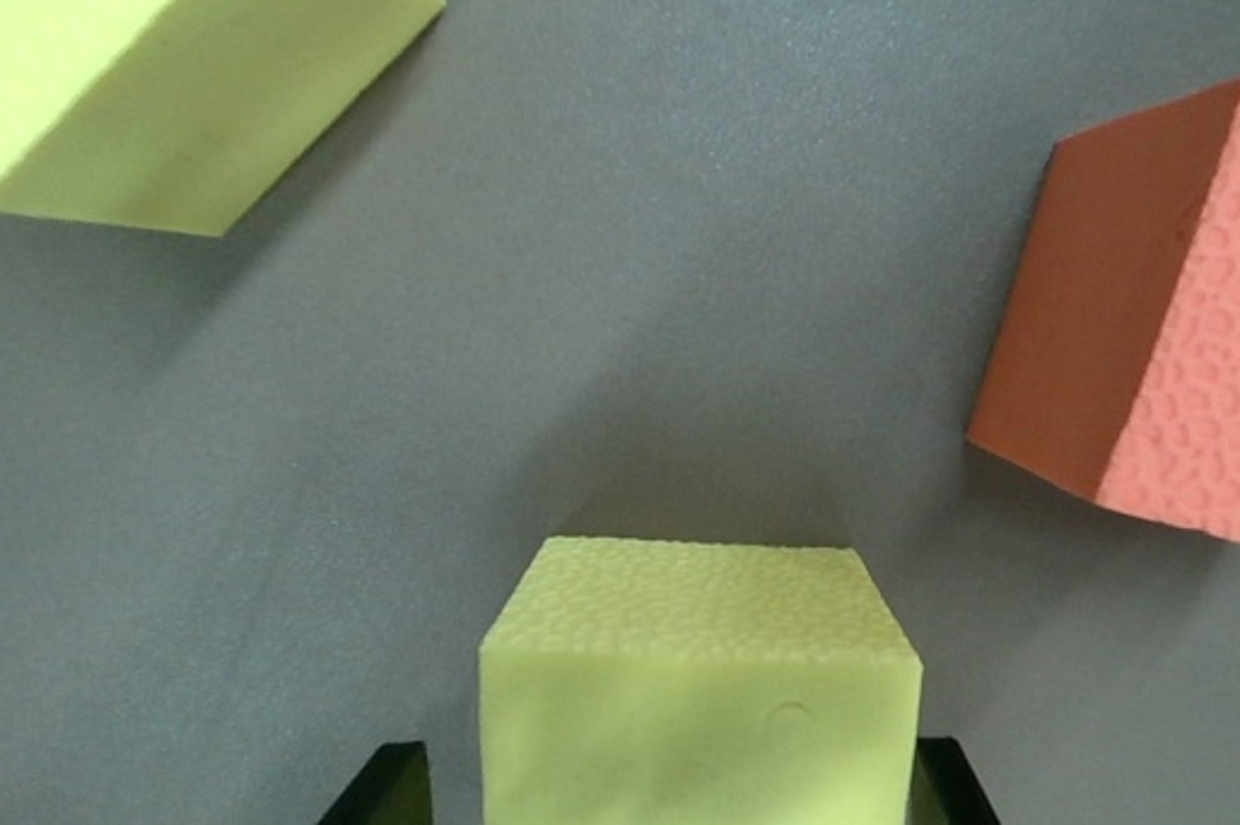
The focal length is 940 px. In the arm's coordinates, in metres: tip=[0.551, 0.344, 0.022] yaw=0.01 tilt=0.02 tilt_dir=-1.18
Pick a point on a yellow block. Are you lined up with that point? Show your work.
Yellow block: pixel (691, 770)
Where the gripper would land: (670, 766)
Gap right in the image ≈ 0.004 m
Gap up in the image ≈ 0.018 m
Image right, in the arm's axes = (cos(yaw), sin(yaw)) = (cos(0.01), sin(0.01)) = (1.000, 0.010)
Image up, in the arm's axes = (-sin(yaw), cos(yaw)) = (-0.010, 1.000)
Move = gap right × image right + gap up × image up = 0.004 × (1.000, 0.010) + 0.018 × (-0.010, 1.000) = (0.004, 0.018) m
Target = tip + move = (0.551, 0.344) + (0.004, 0.018) = (0.555, 0.362) m
Distance to move = √(0.004² + 0.018²) = 0.018 m
Lined up (within 0.02 m)? 0.018 < 0.02, so yes
